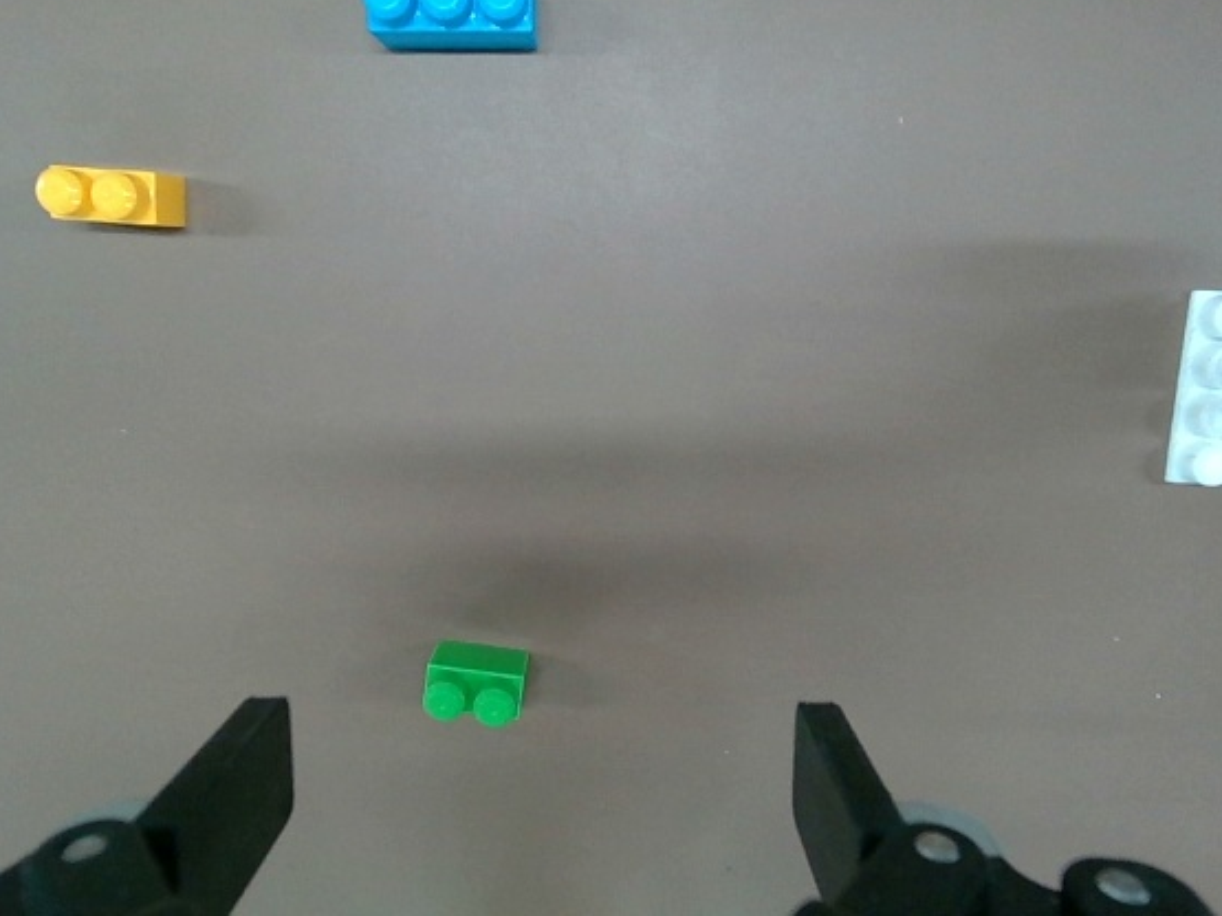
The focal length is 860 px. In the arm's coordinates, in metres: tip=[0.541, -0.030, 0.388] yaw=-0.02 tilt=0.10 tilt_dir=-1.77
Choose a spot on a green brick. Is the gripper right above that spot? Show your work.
Green brick: at (478, 683)
Where the gripper would land: (595, 381)
Offset right in the image ~ -0.077 m
Offset up in the image ~ -0.184 m
Image right, in the arm's axes = (cos(yaw), sin(yaw)) = (cos(-0.02), sin(-0.02)) = (1.000, -0.020)
Image up, in the arm's axes = (-sin(yaw), cos(yaw)) = (0.020, 1.000)
Move = offset right * image right + offset up * image up = -0.077 * (1.000, -0.020) + (-0.184) * (0.020, 1.000) = (-0.081, -0.182) m
New position = tip + move = (0.541, -0.030) + (-0.081, -0.182) = (0.460, -0.212) m
Distance to move = sqrt((-0.081)**2 + (-0.182)**2) = 0.199 m
Lined up (within 0.02 m)? 0.199 >= 0.02, so no
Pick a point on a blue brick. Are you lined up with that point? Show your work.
Blue brick: at (452, 9)
Where the gripper would land: (595, 381)
Offset right in the image ~ -0.073 m
Offset up in the image ~ 0.217 m
Image right, in the arm's axes = (cos(yaw), sin(yaw)) = (cos(-0.02), sin(-0.02)) = (1.000, -0.020)
Image up, in the arm's axes = (-sin(yaw), cos(yaw)) = (0.020, 1.000)
Move = offset right * image right + offset up * image up = -0.073 * (1.000, -0.020) + 0.217 * (0.020, 1.000) = (-0.069, 0.218) m
New position = tip + move = (0.541, -0.030) + (-0.069, 0.218) = (0.472, 0.188) m
Distance to move = sqrt((-0.069)**2 + 0.218**2) = 0.229 m
Lined up (within 0.02 m)? 0.229 >= 0.02, so no
